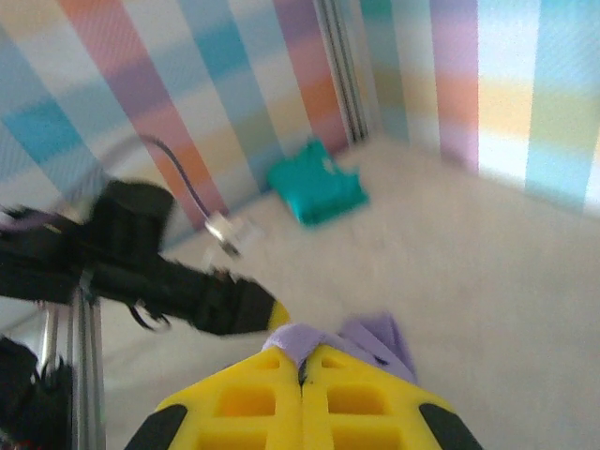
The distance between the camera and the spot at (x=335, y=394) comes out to 7 centimetres.
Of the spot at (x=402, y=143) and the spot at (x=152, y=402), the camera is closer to the spot at (x=152, y=402).
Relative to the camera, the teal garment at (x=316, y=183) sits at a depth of 70 centimetres.
